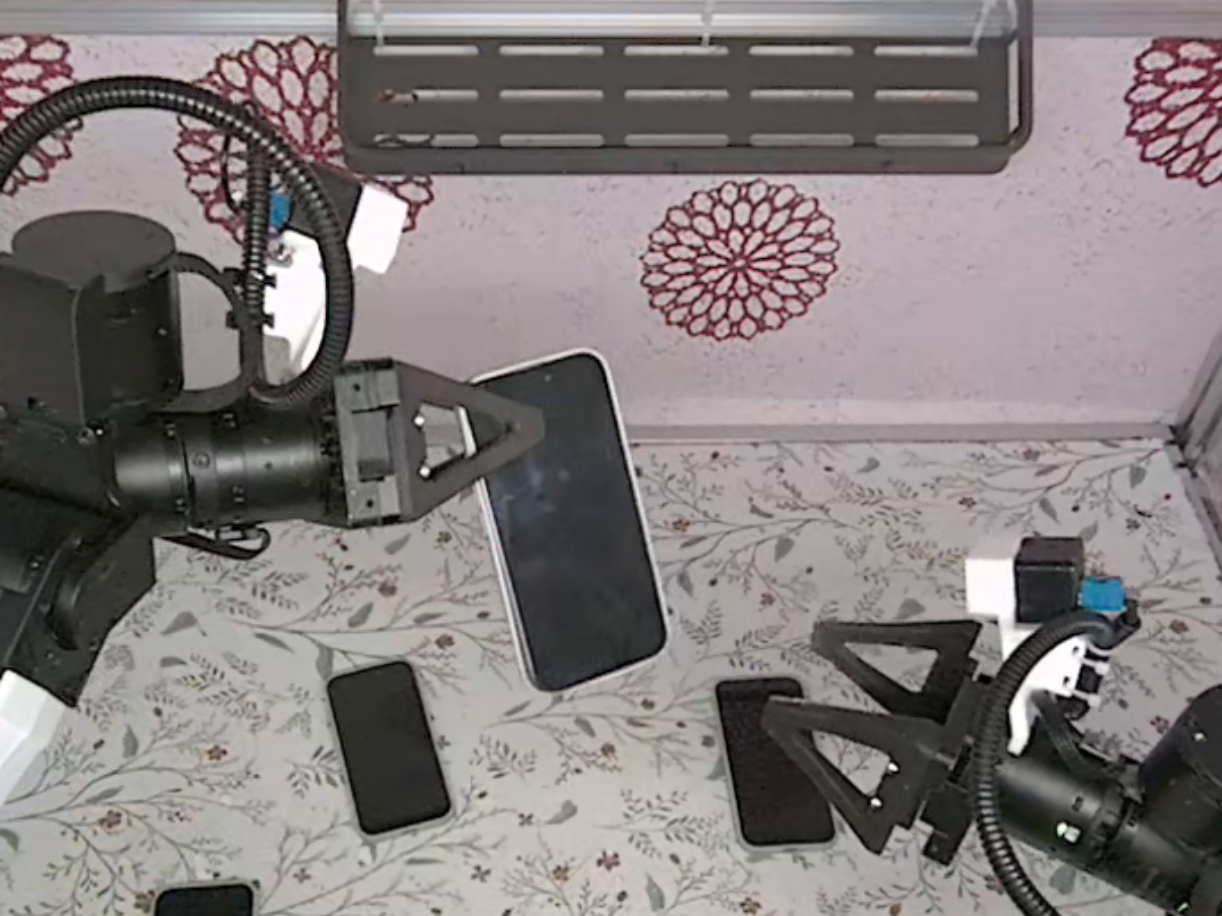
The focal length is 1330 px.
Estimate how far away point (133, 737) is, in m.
1.03
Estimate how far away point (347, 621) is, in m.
1.10
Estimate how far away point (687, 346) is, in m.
1.21
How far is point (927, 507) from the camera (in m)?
1.19
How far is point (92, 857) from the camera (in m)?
0.97
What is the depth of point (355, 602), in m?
1.12
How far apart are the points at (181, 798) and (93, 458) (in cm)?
57.4
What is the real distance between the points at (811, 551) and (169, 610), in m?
0.56
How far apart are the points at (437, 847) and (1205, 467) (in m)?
0.84
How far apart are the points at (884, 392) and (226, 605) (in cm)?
64.1
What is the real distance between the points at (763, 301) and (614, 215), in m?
0.17
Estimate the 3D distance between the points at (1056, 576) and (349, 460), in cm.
29.8
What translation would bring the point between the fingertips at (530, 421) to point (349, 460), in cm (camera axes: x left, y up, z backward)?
7.1, -2.4, 7.8
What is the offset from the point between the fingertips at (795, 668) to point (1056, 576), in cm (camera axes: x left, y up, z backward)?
-8.9, 4.6, 10.0
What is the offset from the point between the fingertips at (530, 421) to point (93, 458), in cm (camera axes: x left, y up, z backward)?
15.7, -2.6, 11.9
